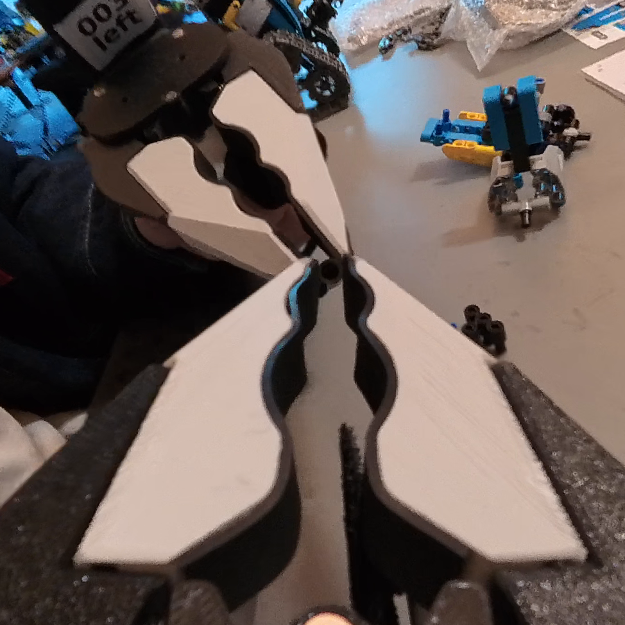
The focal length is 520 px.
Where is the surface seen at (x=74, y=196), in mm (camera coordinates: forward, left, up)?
(377, 167, 82)

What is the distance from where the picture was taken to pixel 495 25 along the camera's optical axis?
42.2 cm

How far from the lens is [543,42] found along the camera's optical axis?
43.3cm

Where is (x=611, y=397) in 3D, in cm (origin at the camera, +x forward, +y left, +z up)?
(19.5, -11.7, -3.3)

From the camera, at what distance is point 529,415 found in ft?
0.269

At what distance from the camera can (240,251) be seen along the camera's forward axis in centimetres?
17.4

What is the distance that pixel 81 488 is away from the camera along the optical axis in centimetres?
7.3

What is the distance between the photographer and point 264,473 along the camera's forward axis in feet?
0.244

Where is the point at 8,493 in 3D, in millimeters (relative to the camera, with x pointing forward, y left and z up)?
(288, 164, -99)

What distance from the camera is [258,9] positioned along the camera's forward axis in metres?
0.493

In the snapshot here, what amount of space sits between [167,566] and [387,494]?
0.030 metres

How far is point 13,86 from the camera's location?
4.370m

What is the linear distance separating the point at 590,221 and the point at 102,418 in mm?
263

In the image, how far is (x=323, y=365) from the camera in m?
0.274
